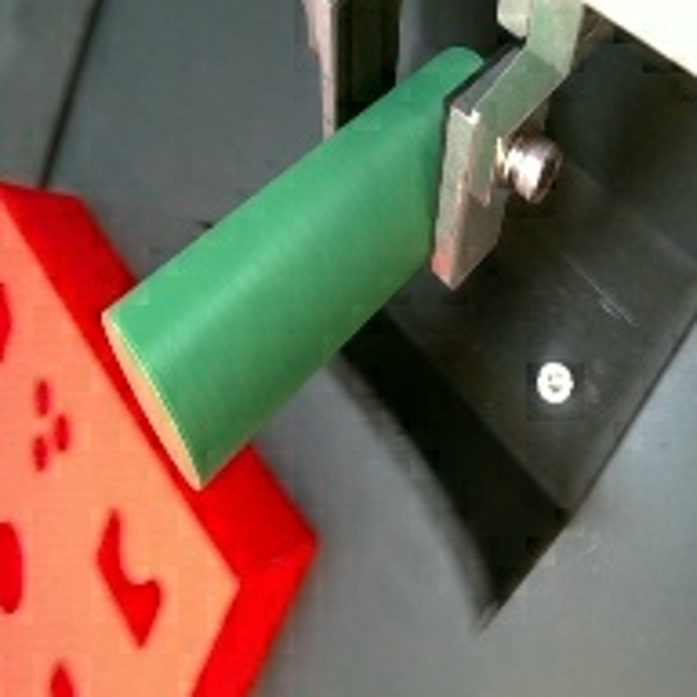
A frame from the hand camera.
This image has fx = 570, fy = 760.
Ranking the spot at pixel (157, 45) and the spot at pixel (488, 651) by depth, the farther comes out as the spot at pixel (157, 45).
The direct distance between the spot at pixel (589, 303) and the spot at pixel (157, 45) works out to 25 cm.
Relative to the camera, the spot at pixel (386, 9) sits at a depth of 14 cm.
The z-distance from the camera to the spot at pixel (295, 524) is 25 cm.
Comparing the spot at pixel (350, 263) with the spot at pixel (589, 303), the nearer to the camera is the spot at pixel (350, 263).
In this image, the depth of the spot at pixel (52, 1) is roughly 32 cm.
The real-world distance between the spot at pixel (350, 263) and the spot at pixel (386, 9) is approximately 5 cm.
